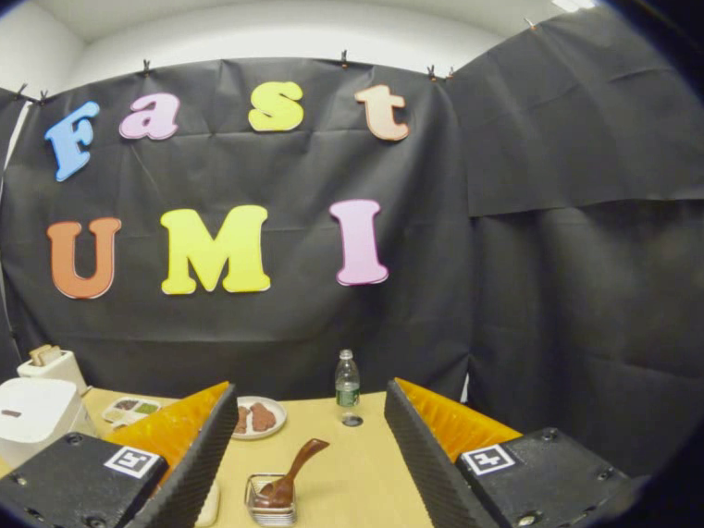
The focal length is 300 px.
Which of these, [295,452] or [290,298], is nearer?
[295,452]

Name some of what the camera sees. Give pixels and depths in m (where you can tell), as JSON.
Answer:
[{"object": "wooden spoon", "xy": [294, 472], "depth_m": 0.355}, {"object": "wooden table", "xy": [351, 506]}, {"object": "water bottle", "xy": [346, 381]}, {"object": "small chopstick holder", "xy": [270, 504]}]

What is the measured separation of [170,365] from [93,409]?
0.334 metres

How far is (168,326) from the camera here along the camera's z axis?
31.57 inches

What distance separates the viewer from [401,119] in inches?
39.83

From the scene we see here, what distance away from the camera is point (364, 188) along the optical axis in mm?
974

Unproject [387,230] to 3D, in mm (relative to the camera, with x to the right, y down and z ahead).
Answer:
(118, -124, 976)

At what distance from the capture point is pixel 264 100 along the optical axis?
0.883 m

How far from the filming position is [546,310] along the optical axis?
754mm

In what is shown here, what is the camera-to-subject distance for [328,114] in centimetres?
95.1

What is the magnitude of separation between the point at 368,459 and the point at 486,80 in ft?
4.537

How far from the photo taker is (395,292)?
1.008 meters

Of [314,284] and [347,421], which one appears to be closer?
[347,421]

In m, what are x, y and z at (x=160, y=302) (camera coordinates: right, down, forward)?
(-0.604, 0.139, 0.797)

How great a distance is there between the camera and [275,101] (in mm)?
895

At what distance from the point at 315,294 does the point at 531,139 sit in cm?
91.3

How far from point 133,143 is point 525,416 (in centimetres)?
171.4

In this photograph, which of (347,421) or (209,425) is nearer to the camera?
(209,425)
